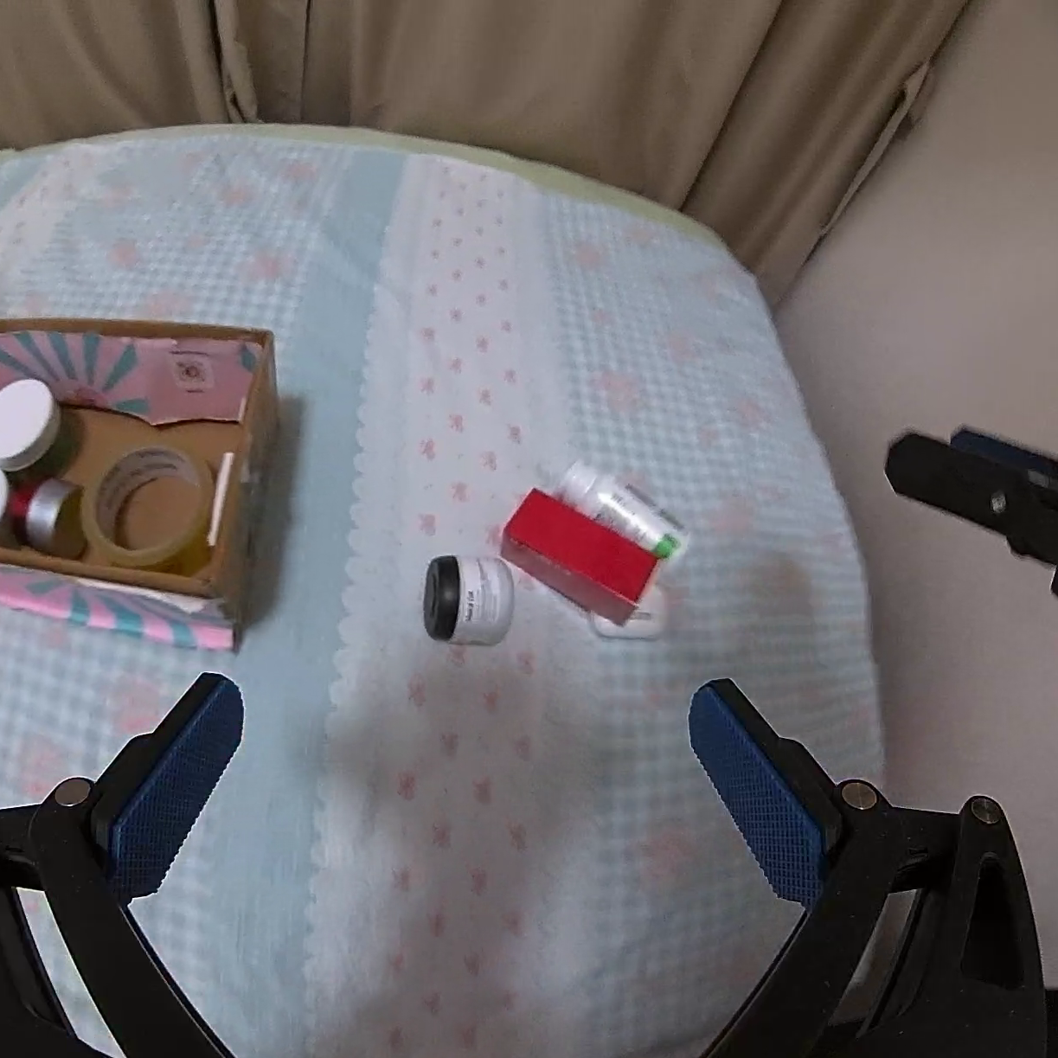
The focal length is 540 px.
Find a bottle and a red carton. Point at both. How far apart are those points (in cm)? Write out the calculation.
Bottle: at (609, 502), depth ~ 37.3 cm
Red carton: at (552, 541), depth ~ 34.7 cm
Gap across the image ~ 5.3 cm
Depth gap = 37.3 - 34.7 = 2.6 cm
Straight-line distance = sqrt(gap across the image**2 + depth gap**2) = sqrt(5.3**2 + 2.6**2) = 5.9 cm
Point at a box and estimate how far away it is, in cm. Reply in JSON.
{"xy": [196, 388], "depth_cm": 33.8}
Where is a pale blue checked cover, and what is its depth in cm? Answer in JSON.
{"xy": [460, 880], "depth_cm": 27.7}
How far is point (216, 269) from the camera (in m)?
0.429
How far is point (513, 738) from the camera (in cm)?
32.4
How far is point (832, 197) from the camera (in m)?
0.565
